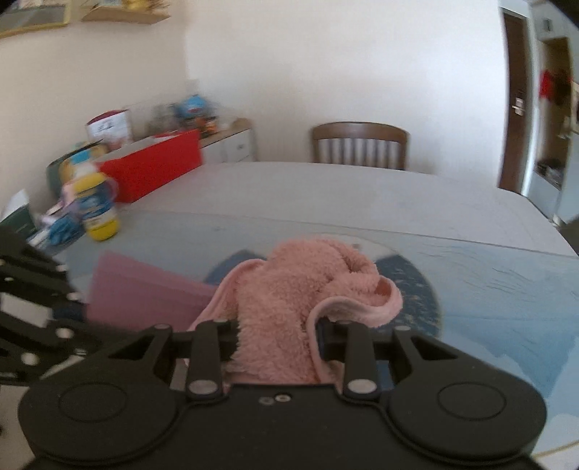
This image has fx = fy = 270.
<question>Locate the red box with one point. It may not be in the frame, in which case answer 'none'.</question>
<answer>(x=152, y=170)</answer>
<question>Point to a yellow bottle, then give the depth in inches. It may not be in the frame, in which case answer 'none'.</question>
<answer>(x=95, y=206), 14.3 in</answer>
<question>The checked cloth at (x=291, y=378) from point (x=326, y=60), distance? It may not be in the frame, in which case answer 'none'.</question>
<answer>none</answer>
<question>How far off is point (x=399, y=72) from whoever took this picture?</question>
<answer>Roughly 37.2 in</answer>
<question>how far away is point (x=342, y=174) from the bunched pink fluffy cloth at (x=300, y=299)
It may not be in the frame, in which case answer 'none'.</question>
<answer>Roughly 19.4 in</answer>
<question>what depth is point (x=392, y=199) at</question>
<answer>Roughly 17.3 in</answer>
